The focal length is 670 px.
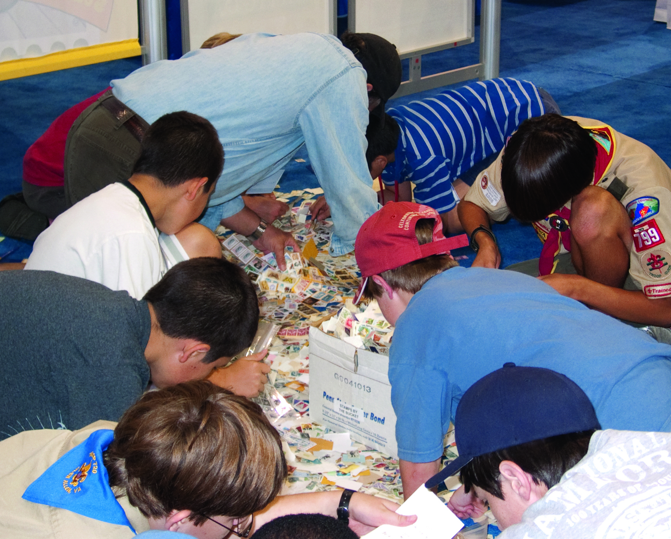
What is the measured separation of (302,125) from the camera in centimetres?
237

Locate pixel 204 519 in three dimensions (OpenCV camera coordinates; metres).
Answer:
(-0.21, 0.41, 1.09)

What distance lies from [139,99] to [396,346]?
130cm

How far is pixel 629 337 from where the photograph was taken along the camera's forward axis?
4.20 feet

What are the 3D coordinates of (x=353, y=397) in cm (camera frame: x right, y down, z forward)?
(5, 35, 184)

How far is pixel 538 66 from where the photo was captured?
6.38 m

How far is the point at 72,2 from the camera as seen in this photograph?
3.41 metres

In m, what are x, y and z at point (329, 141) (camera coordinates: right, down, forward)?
(-0.02, -0.44, 2.32)

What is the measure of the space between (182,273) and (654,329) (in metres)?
1.36

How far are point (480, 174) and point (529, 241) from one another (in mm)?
739

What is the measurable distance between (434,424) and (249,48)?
1510 mm

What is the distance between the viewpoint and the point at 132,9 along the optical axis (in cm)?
358

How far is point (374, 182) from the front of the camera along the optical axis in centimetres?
381

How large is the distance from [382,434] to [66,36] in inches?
109

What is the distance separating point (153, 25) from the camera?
357 cm

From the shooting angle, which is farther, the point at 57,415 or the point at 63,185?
the point at 63,185

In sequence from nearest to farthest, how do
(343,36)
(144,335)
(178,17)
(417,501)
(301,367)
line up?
(417,501) → (144,335) → (301,367) → (343,36) → (178,17)

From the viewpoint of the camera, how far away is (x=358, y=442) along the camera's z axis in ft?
6.20

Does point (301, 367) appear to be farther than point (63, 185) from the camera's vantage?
No

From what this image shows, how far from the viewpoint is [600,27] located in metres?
7.84

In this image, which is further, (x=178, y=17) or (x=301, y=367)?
(x=178, y=17)

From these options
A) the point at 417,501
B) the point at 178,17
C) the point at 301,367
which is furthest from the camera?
the point at 178,17

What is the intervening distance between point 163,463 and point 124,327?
1.50 feet
